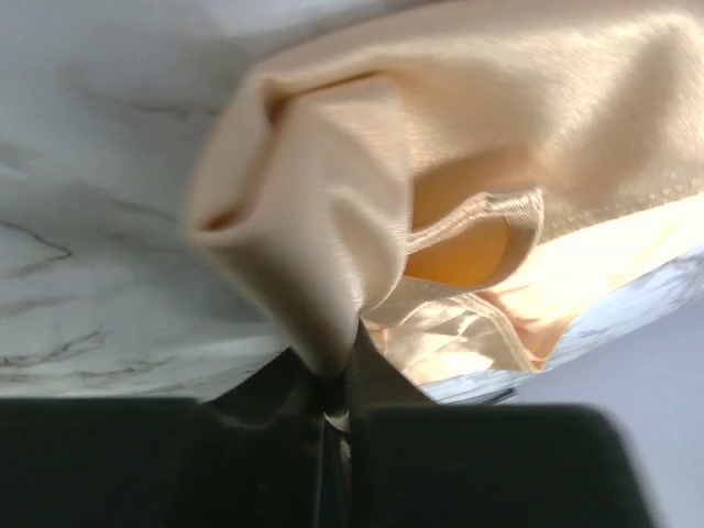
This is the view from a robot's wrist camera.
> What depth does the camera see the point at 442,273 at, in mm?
Maybe 136 mm.
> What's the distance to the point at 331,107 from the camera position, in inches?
It's roughly 3 in from the lens.
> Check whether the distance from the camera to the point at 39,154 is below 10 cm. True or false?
True.
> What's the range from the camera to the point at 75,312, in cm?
That's 10 cm.
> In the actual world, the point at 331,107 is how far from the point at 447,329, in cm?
Straight line: 15 cm.
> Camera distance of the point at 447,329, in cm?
Close to 21 cm.
